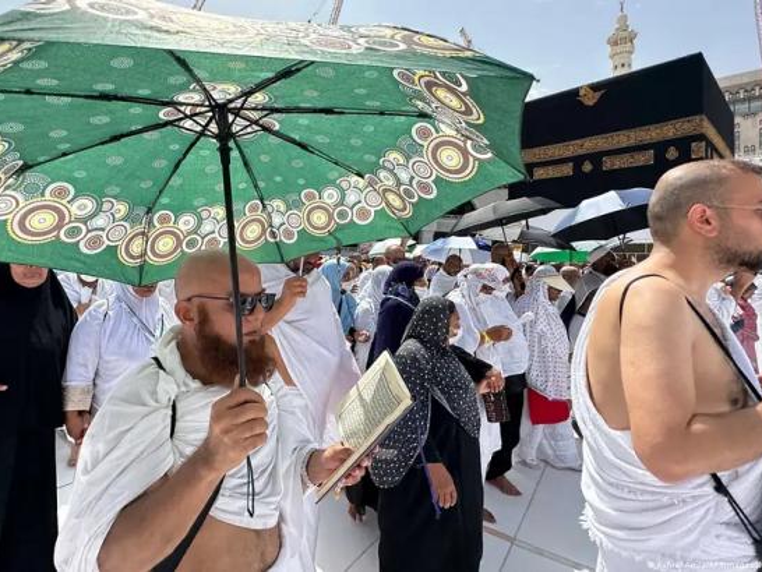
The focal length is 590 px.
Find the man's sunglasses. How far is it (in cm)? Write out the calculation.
Pixel: (244, 302)
Edges: (184, 300), (275, 303)
Apparent size = √((275 − 184)² + (303 − 300)²) = 91 px
Real size ≈ 18.0 cm
Depth = focal length × real size / apparent size = 590 × 18.0 / 91 = 116.7 cm
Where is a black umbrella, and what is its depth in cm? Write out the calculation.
Pixel: (504, 214)
Edges: (450, 230), (557, 202)
Apparent size = √((557 − 450)² + (230 − 202)²) = 111 px
Real size ≈ 88.3 cm
Depth = focal length × real size / apparent size = 590 × 88.3 / 111 = 469.3 cm
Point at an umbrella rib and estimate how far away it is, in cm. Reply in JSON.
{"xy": [76, 95], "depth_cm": 97.0}
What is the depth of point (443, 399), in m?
1.935
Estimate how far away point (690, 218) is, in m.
1.227
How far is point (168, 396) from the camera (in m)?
1.082
